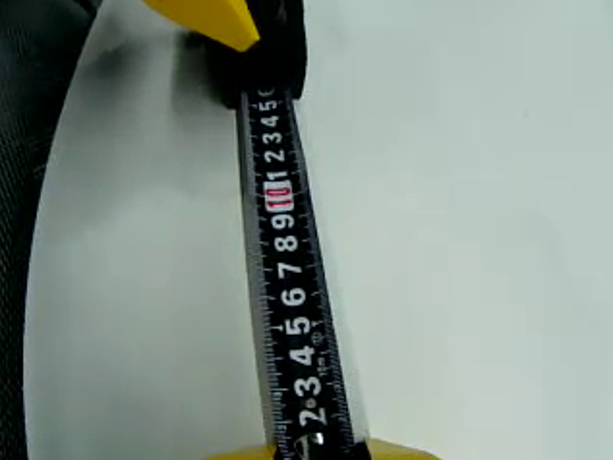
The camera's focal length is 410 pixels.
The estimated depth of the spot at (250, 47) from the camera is 15.9 centimeters.
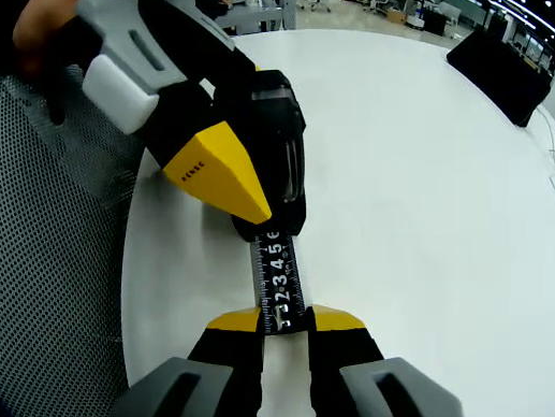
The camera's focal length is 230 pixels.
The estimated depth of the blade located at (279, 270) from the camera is 12.7 centimeters.
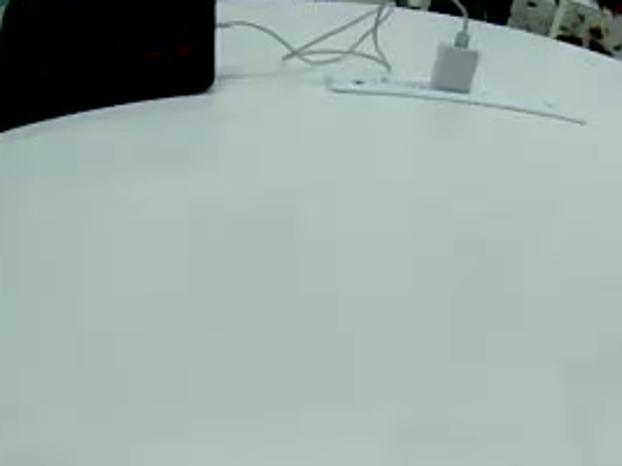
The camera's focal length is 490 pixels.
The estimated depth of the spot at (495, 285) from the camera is 25.4 centimeters.
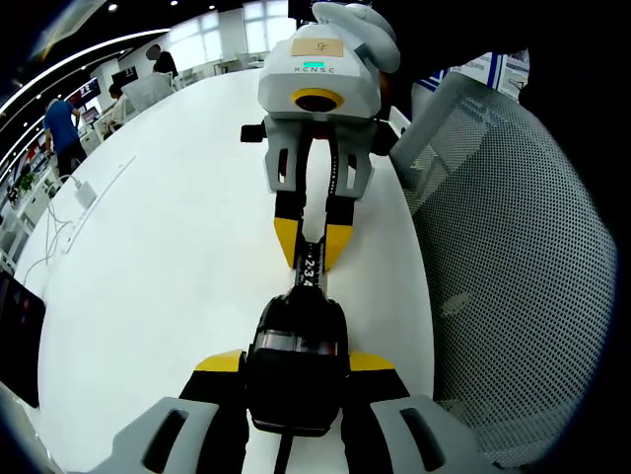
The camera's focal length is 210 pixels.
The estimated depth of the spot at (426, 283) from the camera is 18.3 centimeters.
